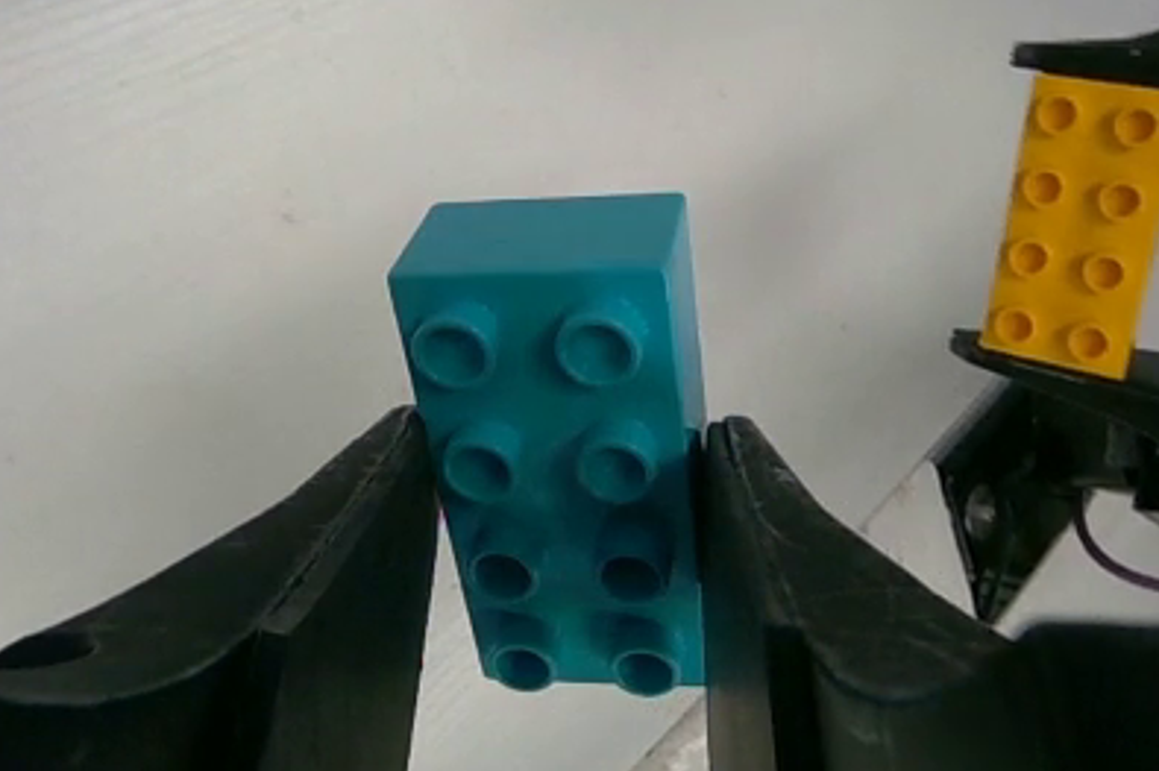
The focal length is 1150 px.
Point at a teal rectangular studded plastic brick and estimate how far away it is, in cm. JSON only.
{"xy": [544, 312], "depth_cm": 12.5}
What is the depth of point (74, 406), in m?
0.305
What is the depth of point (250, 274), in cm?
33.5
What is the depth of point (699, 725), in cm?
47.8
